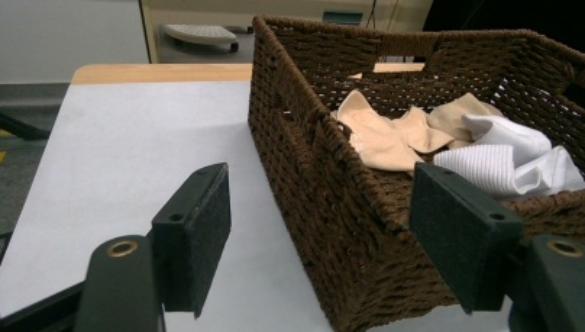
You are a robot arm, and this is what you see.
Question: depth from camera for the white cloth at (503, 157)
Give it in meters.
Answer: 0.295 metres

Question: Check: point (181, 171) nearer than 0.1 metres to camera?
Answer: no

Question: What is the depth separation between point (477, 116) and point (110, 57), the farther of the two (meters)?
Answer: 0.967 metres

Question: Using depth, how far is the beige cloths at (380, 135) from the white cloth at (503, 157) (meters)?
Answer: 0.118 metres

